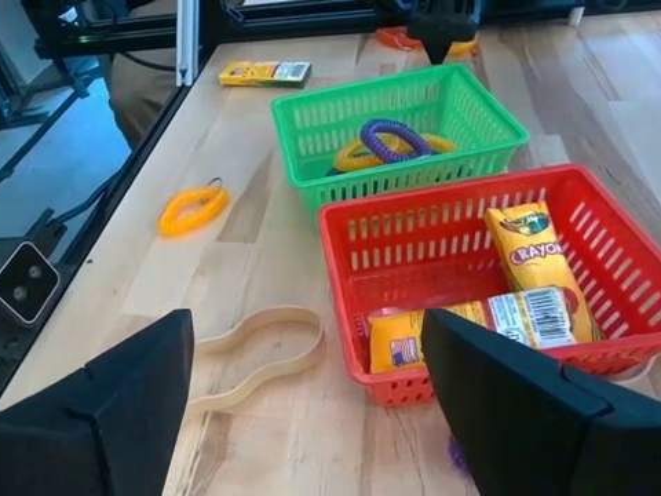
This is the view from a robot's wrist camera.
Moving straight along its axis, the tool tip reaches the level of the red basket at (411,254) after 7 in.
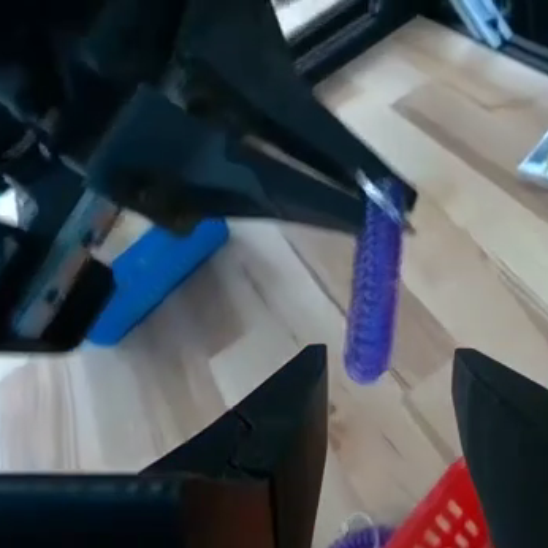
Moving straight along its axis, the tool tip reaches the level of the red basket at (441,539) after 2 in.
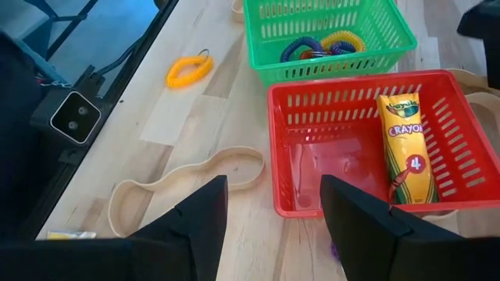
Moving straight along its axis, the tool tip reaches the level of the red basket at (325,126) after 6 in.
